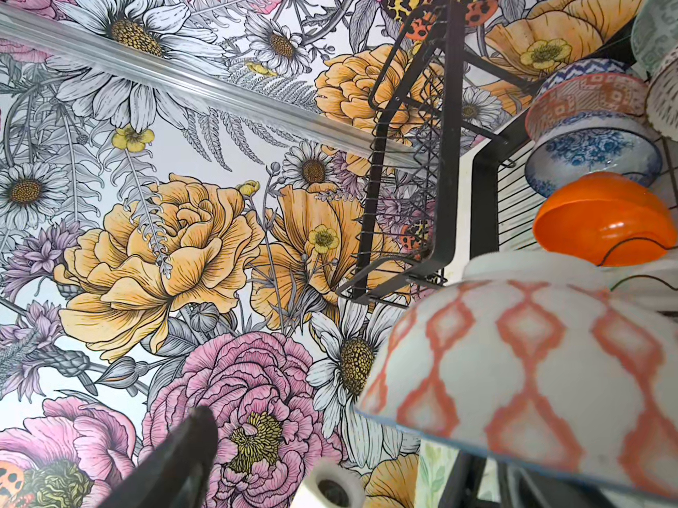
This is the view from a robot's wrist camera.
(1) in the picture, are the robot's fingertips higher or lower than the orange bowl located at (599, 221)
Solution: The robot's fingertips are lower in the picture.
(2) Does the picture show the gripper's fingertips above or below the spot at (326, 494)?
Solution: The gripper's fingertips appear above the spot at (326, 494) in the picture.
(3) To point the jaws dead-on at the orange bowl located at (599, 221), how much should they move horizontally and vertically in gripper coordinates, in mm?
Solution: Go 244 mm right and 68 mm down.
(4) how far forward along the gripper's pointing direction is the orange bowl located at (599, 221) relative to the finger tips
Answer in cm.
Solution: The orange bowl located at (599, 221): 25.2 cm.
